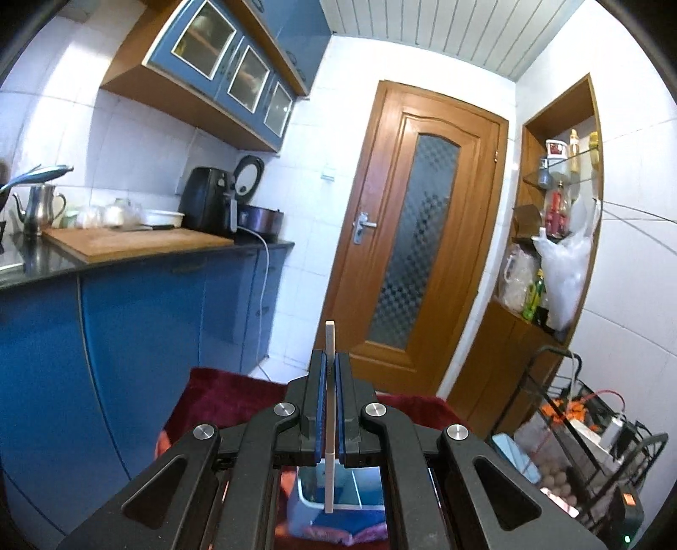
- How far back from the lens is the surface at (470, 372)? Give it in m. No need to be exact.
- Its depth is about 1.2 m.
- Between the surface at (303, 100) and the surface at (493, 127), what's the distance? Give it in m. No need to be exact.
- They're about 1.2 m apart.
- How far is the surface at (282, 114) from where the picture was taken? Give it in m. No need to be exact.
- 1.3 m or so.
